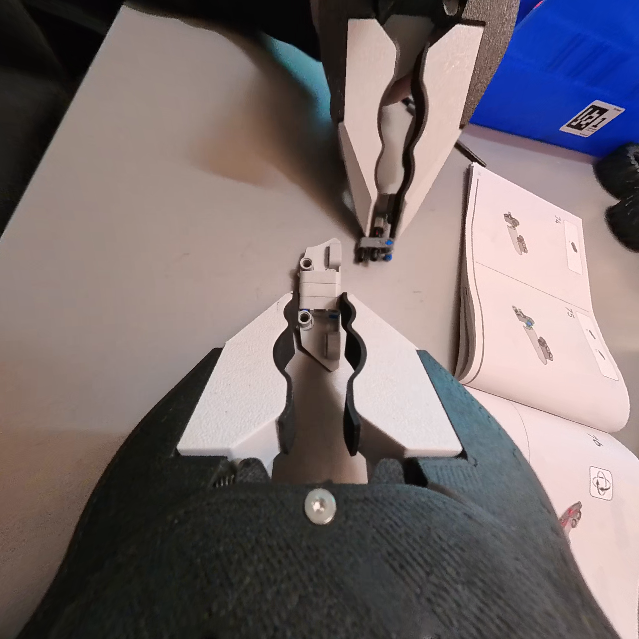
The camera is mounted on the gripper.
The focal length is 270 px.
1. Depth check: is the spot at pixel x=386, y=360 in front of the blue bin at pixel x=570, y=65 from the camera's point of view? (Y/N)
Y
2. What's the distance from my viewpoint to the light grey panel assembly at pixel x=319, y=276? No need to be exact. Tell me briefly.
150 millimeters or so.
3. Work out how far the grey table at pixel x=155, y=207 is from the camera's viewpoint. No need to be exact. Tell me briefly.
Estimated at 150 millimeters.
4. Is it the spot at pixel x=538, y=102 or the spot at pixel x=507, y=398 that's farther from the camera? Tell me briefly.
The spot at pixel x=538, y=102 is further.
5. Is the spot at pixel x=550, y=123 farther from the camera than the spot at pixel x=322, y=229? (Y/N)
Y
6. Looking at this photo, what's the depth of the spot at pixel x=631, y=561? No need to be exact. Tell me briefly.
I'd estimate 155 millimeters.
